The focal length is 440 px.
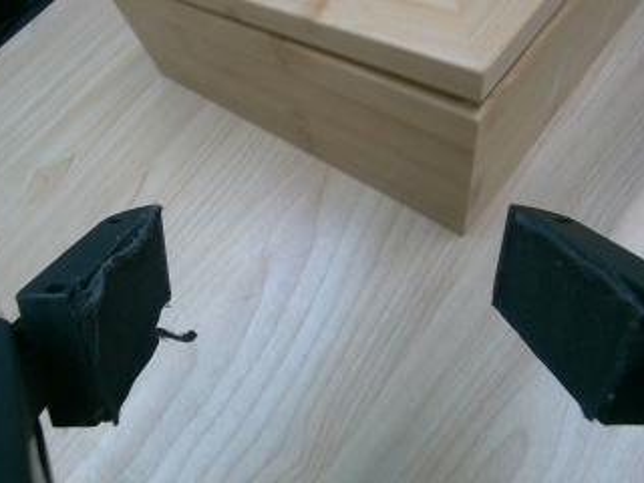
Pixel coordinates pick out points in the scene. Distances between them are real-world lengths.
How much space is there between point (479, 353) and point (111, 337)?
0.140 metres

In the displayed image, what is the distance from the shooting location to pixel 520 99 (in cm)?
15.7

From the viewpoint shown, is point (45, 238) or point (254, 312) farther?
point (45, 238)

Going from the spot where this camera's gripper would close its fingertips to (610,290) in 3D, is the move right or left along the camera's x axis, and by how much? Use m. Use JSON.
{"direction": "right", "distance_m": 0.038}

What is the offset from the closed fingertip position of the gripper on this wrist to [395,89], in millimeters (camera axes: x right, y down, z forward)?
(19, -52, 33)

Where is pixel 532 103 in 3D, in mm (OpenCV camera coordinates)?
(82, -54, 173)

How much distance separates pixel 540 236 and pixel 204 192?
7.57 inches

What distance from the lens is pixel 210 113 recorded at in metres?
0.266

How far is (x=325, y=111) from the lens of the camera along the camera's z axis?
186 mm

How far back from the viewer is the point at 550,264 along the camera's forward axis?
0.251 ft

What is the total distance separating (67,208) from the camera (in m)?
0.257

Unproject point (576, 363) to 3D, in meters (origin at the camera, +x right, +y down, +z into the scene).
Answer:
(0.041, 0.020, 0.072)

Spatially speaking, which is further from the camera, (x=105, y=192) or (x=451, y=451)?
(x=105, y=192)

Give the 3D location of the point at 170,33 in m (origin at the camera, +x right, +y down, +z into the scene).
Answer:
(-0.082, -0.112, 0.230)

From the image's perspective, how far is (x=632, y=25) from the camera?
9.04 inches

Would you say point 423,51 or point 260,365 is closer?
point 423,51

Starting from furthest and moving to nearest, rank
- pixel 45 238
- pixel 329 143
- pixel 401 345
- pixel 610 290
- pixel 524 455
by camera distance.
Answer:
pixel 45 238
pixel 329 143
pixel 401 345
pixel 524 455
pixel 610 290

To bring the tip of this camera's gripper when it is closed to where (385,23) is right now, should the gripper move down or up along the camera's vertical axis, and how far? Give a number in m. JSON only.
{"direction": "up", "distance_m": 0.072}

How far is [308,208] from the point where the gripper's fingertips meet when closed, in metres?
0.109

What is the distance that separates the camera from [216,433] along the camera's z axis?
7.01 inches

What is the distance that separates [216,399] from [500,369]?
0.378 ft

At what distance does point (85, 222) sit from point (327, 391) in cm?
17.3

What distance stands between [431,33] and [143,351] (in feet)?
0.397

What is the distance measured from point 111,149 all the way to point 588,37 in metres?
0.263

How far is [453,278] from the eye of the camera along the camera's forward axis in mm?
187

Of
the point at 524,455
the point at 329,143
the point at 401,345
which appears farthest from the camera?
the point at 329,143

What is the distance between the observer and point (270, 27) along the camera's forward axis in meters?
0.168
